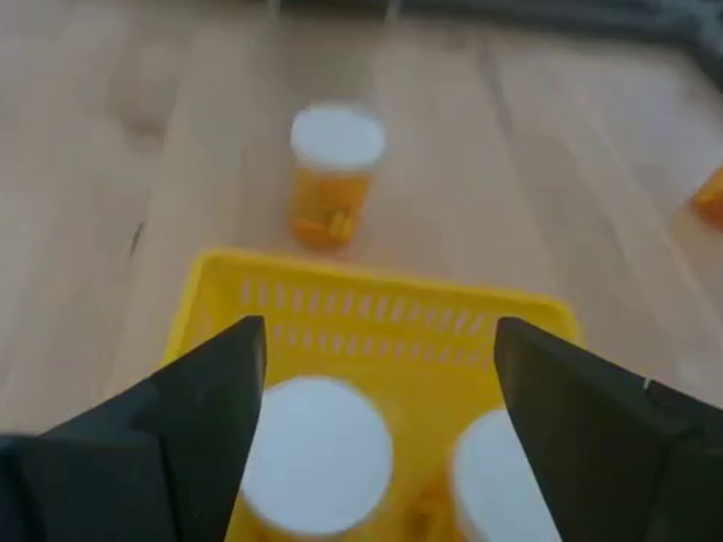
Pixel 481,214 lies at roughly 12.4 in from the camera.
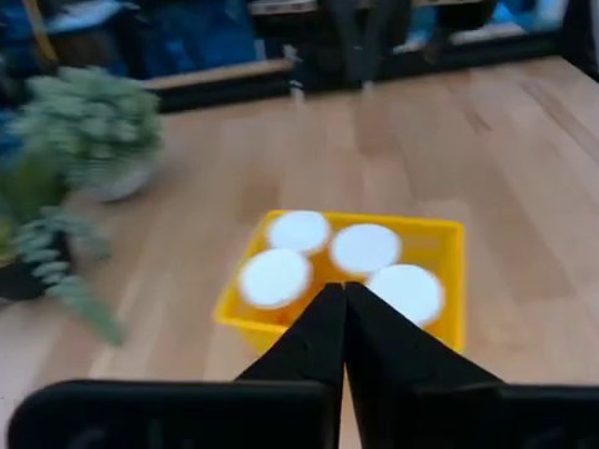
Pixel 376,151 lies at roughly 19.0 in from the camera.
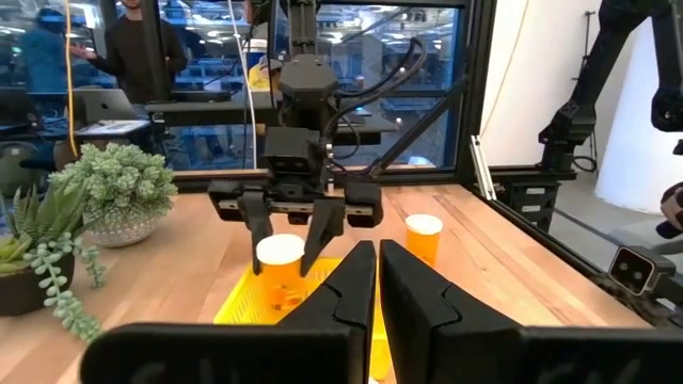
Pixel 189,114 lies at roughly 41.9 in from the camera.
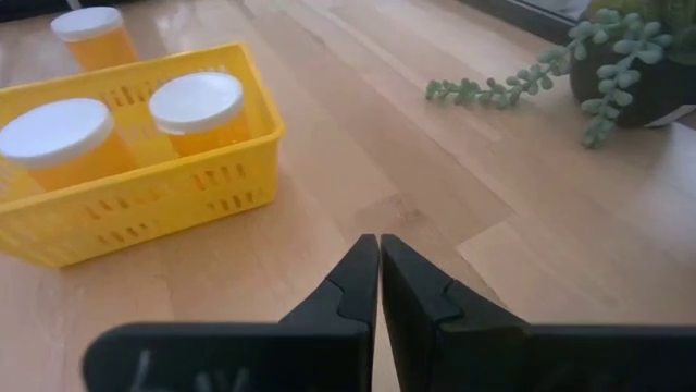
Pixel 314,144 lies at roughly 10.1 in from the camera.
